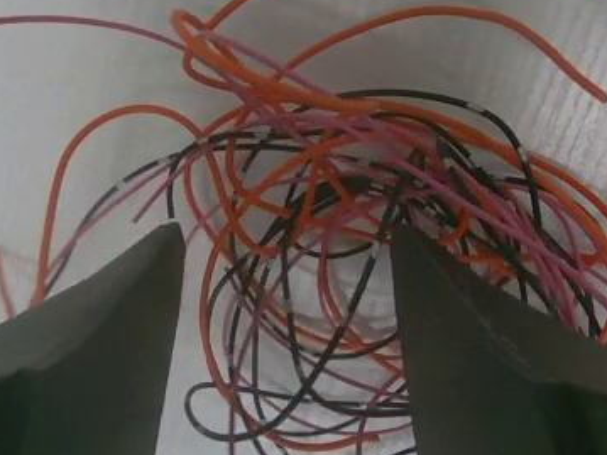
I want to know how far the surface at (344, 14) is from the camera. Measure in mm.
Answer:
152
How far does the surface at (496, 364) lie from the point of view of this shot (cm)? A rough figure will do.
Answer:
8
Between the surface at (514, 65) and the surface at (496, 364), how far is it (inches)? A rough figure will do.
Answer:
4
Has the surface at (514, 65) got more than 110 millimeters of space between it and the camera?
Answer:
yes
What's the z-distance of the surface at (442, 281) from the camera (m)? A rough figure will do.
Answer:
0.11
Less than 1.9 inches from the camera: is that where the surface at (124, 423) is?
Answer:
no
